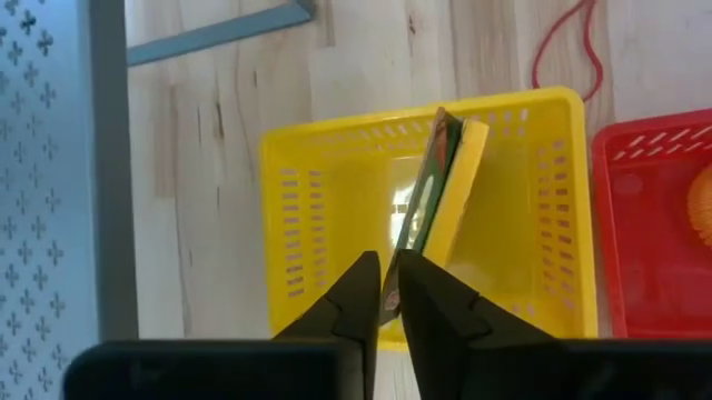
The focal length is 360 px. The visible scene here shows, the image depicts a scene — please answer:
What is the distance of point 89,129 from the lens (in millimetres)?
104

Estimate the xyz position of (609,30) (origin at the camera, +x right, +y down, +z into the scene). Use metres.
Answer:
(0.130, -0.089, 0.184)

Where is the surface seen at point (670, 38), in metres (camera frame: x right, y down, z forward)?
(0.153, -0.081, 0.175)

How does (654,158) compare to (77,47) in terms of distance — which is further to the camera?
(654,158)

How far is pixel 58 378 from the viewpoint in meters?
0.110

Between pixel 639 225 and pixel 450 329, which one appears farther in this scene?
pixel 639 225

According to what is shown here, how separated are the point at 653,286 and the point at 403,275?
160 mm

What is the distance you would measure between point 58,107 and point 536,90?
0.168m

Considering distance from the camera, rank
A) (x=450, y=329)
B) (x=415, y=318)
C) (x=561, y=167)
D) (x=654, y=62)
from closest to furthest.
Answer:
(x=450, y=329), (x=415, y=318), (x=561, y=167), (x=654, y=62)

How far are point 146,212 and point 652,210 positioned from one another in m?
0.355

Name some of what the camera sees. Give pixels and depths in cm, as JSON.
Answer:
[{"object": "yellow tray", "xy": [292, 222], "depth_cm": 20.5}, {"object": "card packet", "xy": [436, 200], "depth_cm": 11.5}]

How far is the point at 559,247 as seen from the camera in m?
0.168

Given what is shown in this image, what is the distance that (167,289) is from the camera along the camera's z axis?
0.988ft

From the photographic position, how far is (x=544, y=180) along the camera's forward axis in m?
0.181

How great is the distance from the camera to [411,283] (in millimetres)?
88

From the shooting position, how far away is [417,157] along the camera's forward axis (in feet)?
0.697

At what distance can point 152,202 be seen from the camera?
30.6cm

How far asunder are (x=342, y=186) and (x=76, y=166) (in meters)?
0.146
